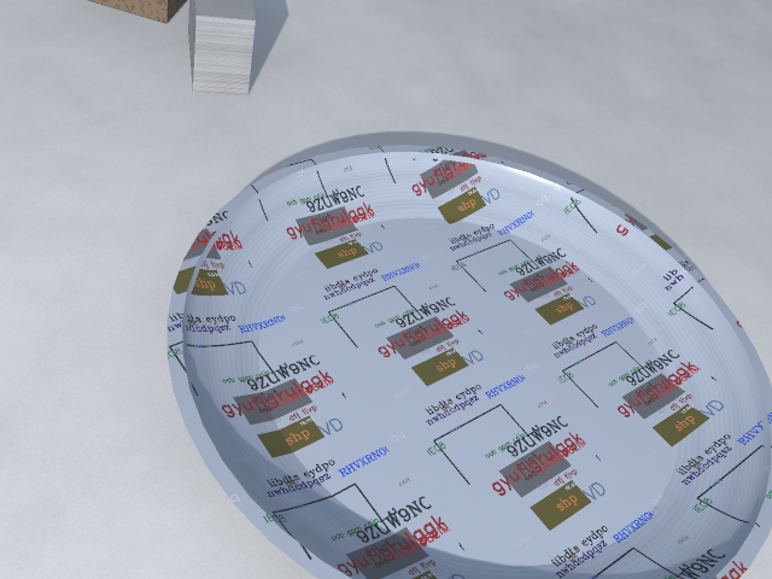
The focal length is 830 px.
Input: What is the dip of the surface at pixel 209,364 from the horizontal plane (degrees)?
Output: 29°
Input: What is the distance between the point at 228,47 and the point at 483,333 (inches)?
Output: 5.8 in
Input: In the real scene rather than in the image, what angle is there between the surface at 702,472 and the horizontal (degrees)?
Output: 23°
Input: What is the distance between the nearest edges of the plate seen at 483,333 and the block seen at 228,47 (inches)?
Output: 2.4 in
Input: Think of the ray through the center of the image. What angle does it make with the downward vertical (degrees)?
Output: 45°
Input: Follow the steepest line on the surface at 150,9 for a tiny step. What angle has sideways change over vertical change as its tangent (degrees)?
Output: 0°
